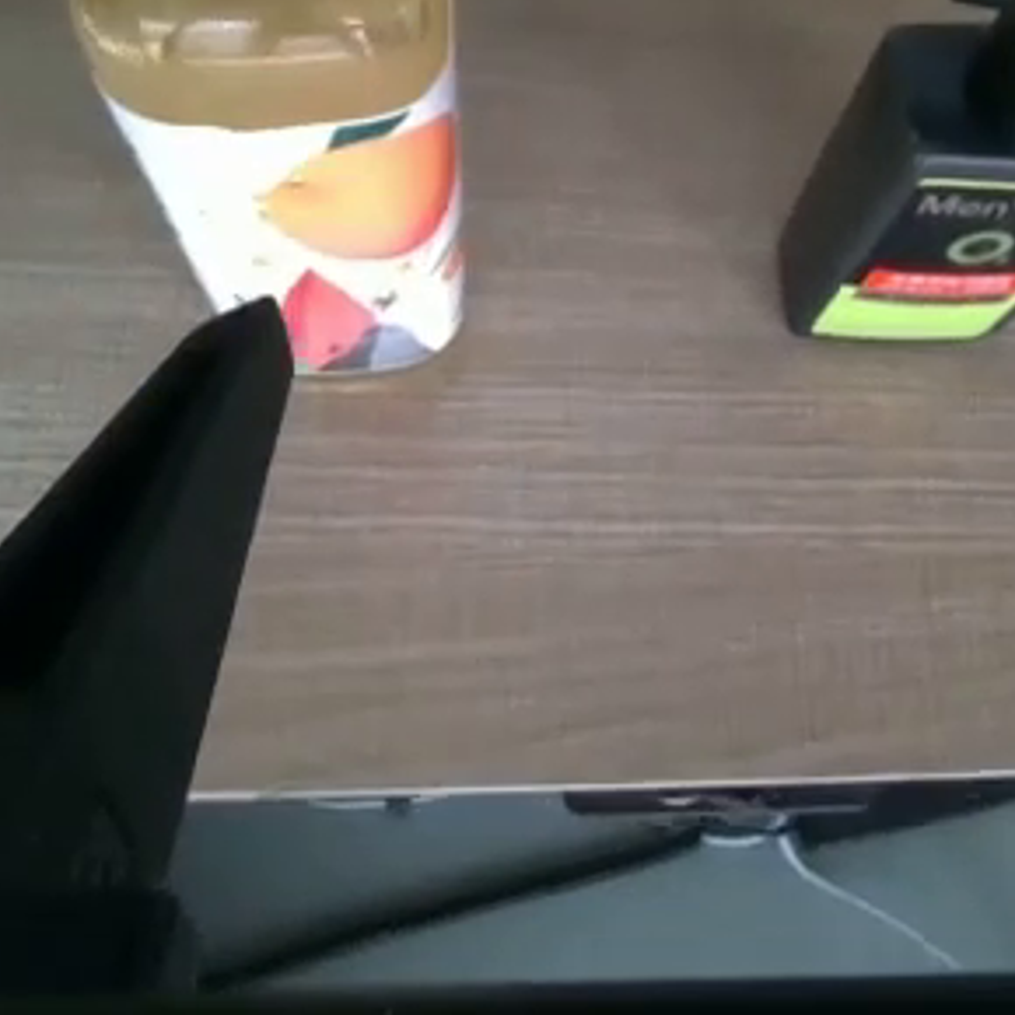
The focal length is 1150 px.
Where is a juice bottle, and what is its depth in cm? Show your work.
Location: (278, 78)
Opposite edges: (92, 72), (453, 59)
Size in pixels = sqrt((453 - 92)**2 + (72 - 59)**2) = 361 px
Actual size ~ 5.7 cm
Depth = focal length * actual size / size in pixels = 1150 * 5.7 / 361 = 18.2 cm
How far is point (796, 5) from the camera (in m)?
0.355
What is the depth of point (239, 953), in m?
0.867
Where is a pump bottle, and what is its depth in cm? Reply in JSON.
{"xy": [978, 148], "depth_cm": 21.5}
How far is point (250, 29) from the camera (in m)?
0.170
